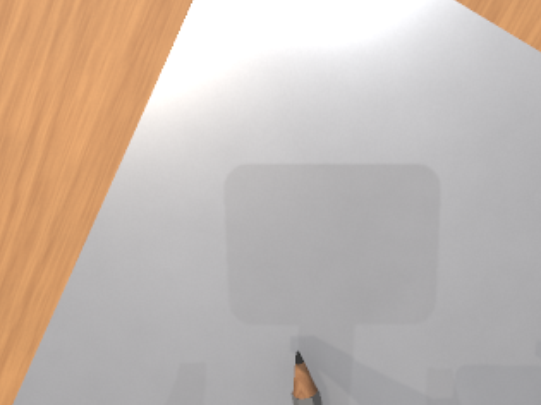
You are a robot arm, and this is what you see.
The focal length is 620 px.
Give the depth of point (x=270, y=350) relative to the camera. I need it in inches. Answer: The z-distance from the camera to point (x=270, y=350) is 8.3 inches.
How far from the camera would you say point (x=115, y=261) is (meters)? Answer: Relative to the camera, point (x=115, y=261) sits at a depth of 0.207 meters.
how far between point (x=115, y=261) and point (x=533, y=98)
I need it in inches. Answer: From point (x=115, y=261) to point (x=533, y=98) it is 5.5 inches.
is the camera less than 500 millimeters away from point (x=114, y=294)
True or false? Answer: True.
